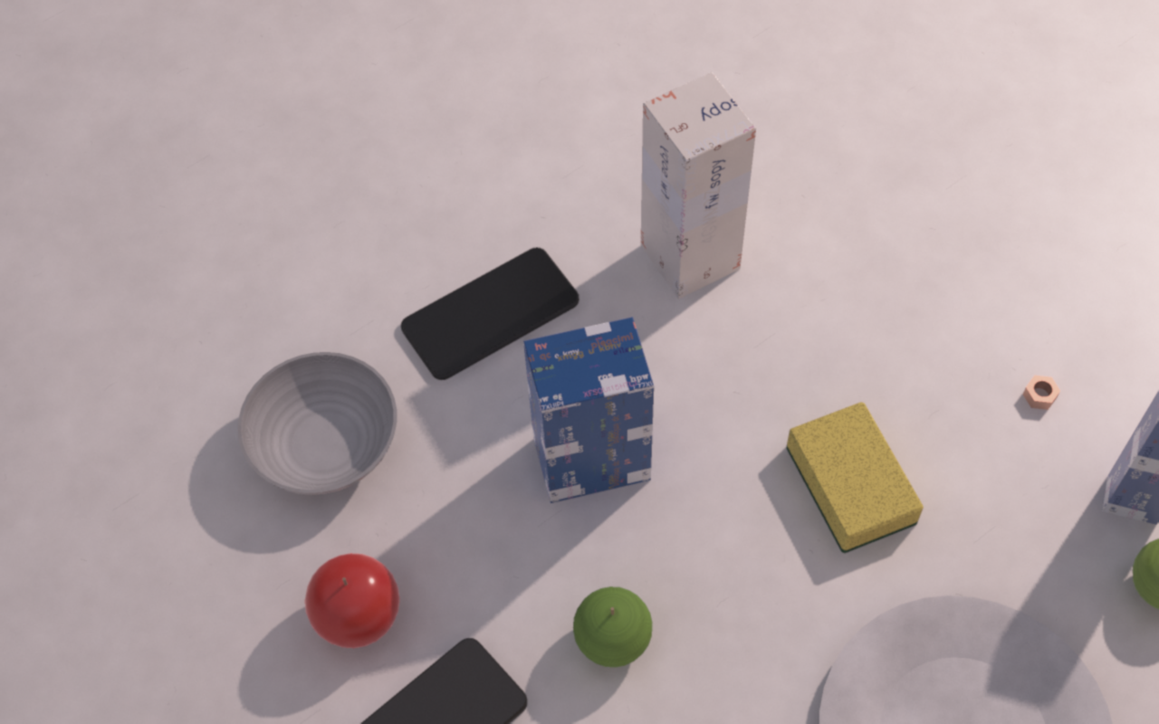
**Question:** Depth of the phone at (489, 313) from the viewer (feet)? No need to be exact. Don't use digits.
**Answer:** Five feet

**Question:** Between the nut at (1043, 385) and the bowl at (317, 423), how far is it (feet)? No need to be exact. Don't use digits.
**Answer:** Two feet

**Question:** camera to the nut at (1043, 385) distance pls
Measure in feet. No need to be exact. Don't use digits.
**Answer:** Five feet

